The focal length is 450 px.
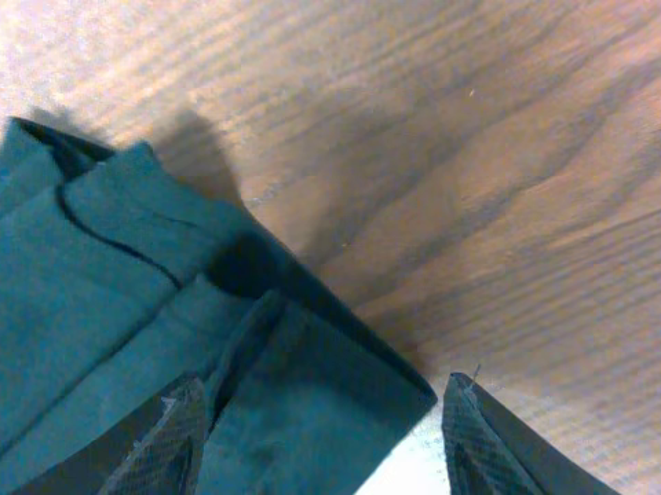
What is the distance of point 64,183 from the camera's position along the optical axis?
0.151 m

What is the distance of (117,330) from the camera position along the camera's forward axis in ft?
0.514

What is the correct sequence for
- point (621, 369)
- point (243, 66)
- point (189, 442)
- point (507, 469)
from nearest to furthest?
point (507, 469) → point (189, 442) → point (621, 369) → point (243, 66)

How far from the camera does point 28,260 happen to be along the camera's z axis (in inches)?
5.83

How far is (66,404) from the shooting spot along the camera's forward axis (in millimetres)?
158

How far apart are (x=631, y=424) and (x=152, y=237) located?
0.163 m

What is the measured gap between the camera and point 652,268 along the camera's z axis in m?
0.140

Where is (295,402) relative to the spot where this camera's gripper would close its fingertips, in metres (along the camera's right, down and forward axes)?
(-0.010, 0.016, 0.050)

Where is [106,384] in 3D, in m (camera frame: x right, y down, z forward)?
(-0.078, 0.048, 0.154)

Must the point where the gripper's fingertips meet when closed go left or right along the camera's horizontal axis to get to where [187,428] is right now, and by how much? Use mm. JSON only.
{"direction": "left", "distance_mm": 25}

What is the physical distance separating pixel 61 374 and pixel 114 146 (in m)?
0.089

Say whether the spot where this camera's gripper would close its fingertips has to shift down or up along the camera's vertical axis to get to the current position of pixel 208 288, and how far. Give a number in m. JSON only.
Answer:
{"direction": "up", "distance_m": 0.021}

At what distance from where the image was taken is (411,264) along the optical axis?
15.3cm

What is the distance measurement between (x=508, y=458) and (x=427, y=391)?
0.273 feet

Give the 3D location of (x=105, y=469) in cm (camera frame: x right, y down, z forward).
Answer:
(-2.9, 2.9, 5.7)

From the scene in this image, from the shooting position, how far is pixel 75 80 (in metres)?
0.185

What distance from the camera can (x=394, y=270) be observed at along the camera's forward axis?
0.153 metres

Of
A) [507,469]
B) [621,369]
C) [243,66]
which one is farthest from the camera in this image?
[243,66]

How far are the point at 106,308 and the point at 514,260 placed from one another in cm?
14.1

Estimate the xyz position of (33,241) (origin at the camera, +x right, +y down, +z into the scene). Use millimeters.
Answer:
(-98, -2, 145)

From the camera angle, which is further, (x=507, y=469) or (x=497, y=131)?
(x=497, y=131)

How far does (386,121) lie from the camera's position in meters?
0.160

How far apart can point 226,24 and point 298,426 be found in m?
0.153

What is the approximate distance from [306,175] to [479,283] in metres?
0.071

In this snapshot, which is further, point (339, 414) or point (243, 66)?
point (243, 66)

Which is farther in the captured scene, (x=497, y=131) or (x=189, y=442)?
(x=497, y=131)

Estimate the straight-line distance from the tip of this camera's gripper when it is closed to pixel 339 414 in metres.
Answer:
0.053
